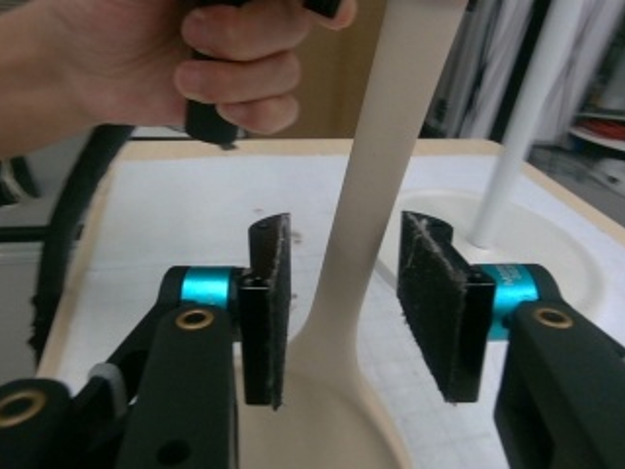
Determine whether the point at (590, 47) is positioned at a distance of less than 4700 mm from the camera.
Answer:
yep
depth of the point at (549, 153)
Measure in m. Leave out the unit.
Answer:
2.557
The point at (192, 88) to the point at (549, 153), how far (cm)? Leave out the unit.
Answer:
283.6
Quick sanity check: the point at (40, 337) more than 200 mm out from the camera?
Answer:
yep
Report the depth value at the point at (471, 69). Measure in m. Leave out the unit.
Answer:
1.270
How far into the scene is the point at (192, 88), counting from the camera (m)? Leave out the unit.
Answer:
0.165
